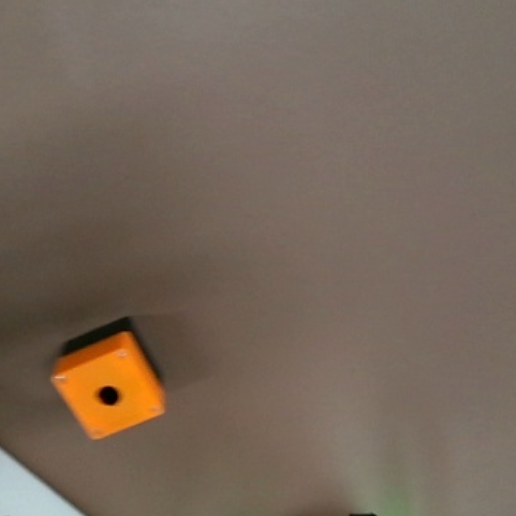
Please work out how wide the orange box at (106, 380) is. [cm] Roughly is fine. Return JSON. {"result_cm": 8}
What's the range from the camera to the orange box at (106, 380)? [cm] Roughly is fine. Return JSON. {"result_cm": 50}
